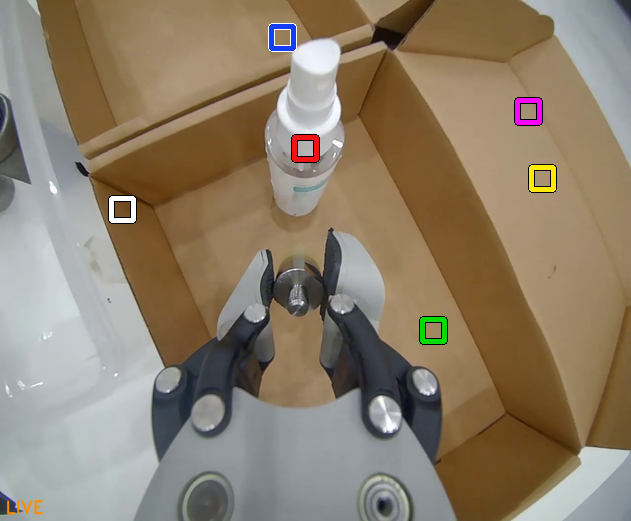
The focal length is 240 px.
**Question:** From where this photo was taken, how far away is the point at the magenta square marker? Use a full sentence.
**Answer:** The camera depth at the point at the magenta square marker is 0.23m.

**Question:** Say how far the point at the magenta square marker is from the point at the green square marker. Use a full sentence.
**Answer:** The 3D distance between the point at the magenta square marker and the point at the green square marker comes to 0.25m.

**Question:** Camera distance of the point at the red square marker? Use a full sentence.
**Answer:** The z-distance from the camera to the point at the red square marker is 0.10m.

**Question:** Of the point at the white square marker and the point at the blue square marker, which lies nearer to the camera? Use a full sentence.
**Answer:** Of the point at the white square marker and the point at the blue square marker, the one in front from the camera's view is the point at the white square marker.

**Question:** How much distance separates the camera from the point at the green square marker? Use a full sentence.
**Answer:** The point at the green square marker appears at a camera distance of 0.21m.

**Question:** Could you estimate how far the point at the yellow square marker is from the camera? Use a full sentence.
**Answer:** The estimated depth of the point at the yellow square marker from the camera is 0.20m.

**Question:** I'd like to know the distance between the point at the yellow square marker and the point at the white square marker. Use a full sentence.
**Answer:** The point at the white square marker lies at a distance from the point at the yellow square marker of about 0.34m.

